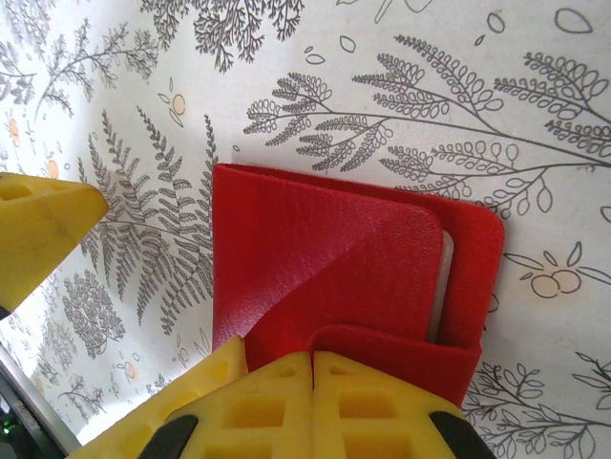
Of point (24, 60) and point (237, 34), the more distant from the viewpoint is point (24, 60).
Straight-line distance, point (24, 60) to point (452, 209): 9.9 in.
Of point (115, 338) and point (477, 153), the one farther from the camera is point (115, 338).
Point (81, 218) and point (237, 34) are 4.0 in apart.
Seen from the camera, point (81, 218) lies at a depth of 6.2 in.
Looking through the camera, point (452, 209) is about 3.2 in away.
